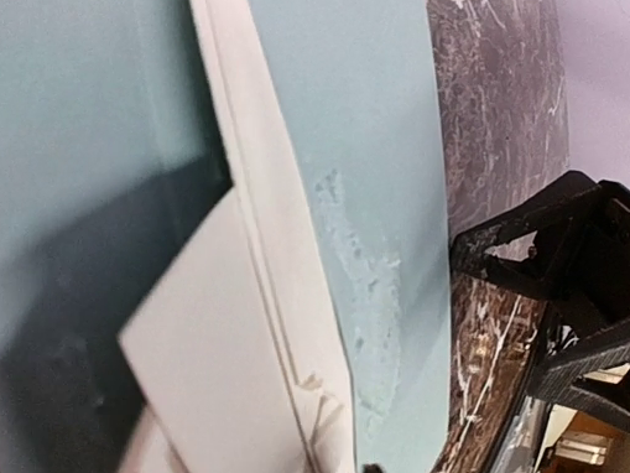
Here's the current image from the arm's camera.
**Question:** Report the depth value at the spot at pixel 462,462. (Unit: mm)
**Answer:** Roughly 240 mm from the viewpoint.

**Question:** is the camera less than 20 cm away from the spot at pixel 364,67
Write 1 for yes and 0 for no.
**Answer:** 1

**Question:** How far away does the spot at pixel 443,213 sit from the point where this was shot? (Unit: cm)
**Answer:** 15.6 cm, roughly.

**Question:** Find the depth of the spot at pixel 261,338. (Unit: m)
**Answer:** Its depth is about 0.078 m.

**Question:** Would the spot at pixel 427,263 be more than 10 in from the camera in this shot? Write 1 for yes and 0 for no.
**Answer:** 0

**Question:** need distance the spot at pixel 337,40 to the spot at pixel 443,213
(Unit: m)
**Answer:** I get 0.083 m.

